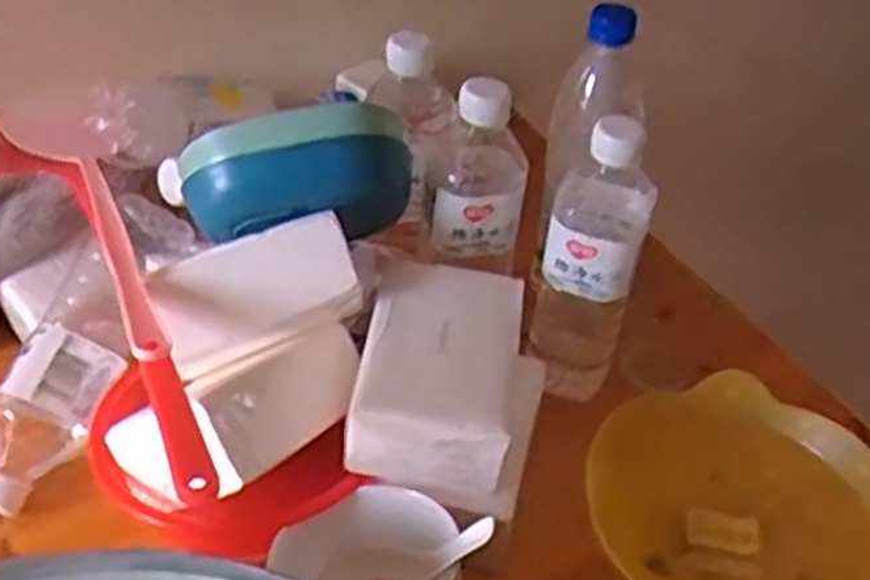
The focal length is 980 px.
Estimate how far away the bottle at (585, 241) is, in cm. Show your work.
Endpoints: (626, 116), (558, 397)
Actual span: about 19.0 cm
Apparent span = sqrt((626 - 558)^2 + (397 - 116)^2) = 289 px
Distance = focal length * actual span / apparent span = 980 * 19.0 / 289 = 64.4 cm
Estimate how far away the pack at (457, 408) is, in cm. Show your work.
Endpoints: (497, 274), (443, 504)
Actual span: about 14.3 cm
Apparent span = sqrt((497 - 443)^2 + (504 - 274)^2) = 236 px
Distance = focal length * actual span / apparent span = 980 * 14.3 / 236 = 59.4 cm
